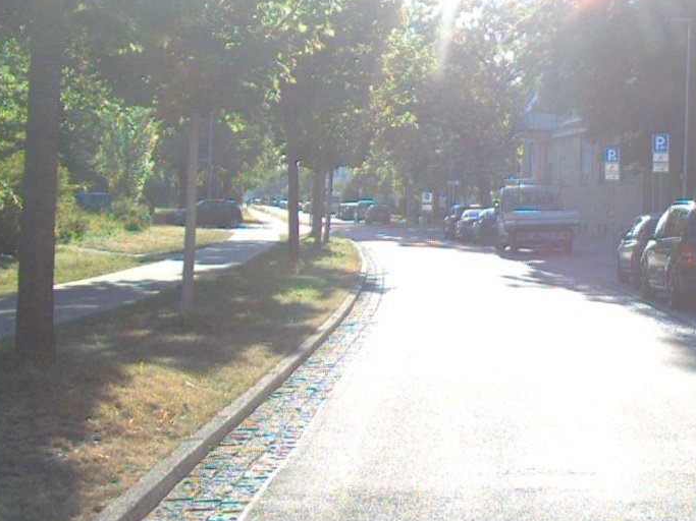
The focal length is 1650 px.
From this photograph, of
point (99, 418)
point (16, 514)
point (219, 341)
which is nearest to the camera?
point (16, 514)

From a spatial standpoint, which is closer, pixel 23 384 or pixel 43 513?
pixel 43 513

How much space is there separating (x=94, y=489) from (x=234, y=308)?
13.5m

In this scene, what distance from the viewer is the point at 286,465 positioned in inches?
407

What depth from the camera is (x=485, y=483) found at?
9.51 m

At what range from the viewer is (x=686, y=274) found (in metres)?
25.2

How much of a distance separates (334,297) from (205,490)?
15.9 metres

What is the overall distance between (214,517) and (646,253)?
23.3m

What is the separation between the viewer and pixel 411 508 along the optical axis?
871 centimetres

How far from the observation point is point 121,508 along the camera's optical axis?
853 cm

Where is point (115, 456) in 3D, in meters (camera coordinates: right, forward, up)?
(-1.35, 10.06, -1.10)

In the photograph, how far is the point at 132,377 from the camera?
41.3 ft

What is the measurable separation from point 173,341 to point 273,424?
15.9ft

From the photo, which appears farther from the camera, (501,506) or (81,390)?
(81,390)

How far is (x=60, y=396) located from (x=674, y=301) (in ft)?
52.7

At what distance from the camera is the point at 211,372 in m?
14.4

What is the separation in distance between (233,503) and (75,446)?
161 cm

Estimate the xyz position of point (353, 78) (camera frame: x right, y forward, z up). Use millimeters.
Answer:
(119, 33707, 3526)

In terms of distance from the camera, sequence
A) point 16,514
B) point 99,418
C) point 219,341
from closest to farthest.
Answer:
point 16,514, point 99,418, point 219,341

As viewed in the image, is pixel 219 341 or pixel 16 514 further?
pixel 219 341

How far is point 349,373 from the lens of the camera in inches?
608

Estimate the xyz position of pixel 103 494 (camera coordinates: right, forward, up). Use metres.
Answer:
(-1.25, 8.87, -1.16)

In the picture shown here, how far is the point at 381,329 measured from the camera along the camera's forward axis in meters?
20.6
